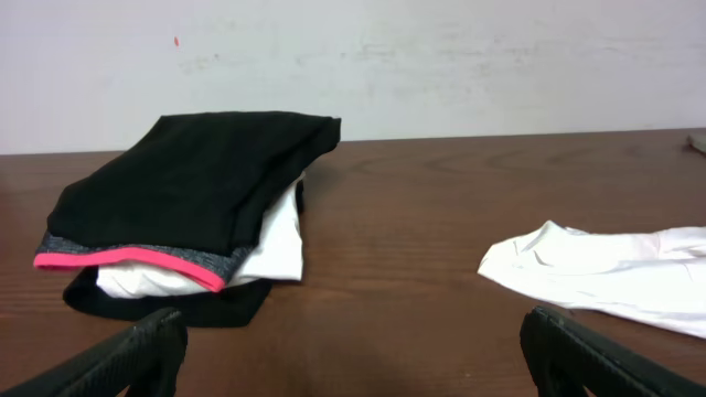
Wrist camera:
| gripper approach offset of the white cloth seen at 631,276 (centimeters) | 18 |
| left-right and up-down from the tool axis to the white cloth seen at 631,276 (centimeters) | 24 to the right, 13 down |
